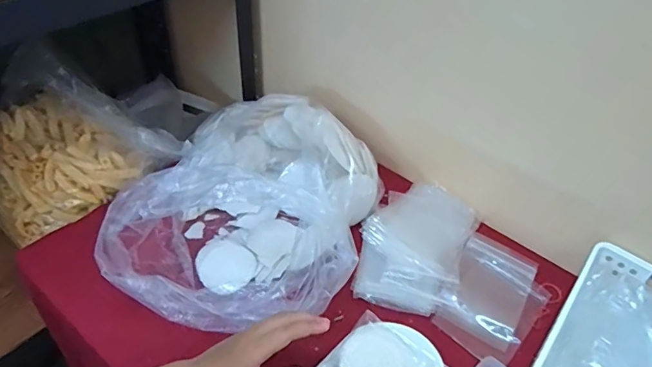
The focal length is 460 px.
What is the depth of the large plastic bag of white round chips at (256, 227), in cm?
61.3
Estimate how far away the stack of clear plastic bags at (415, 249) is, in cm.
65.4
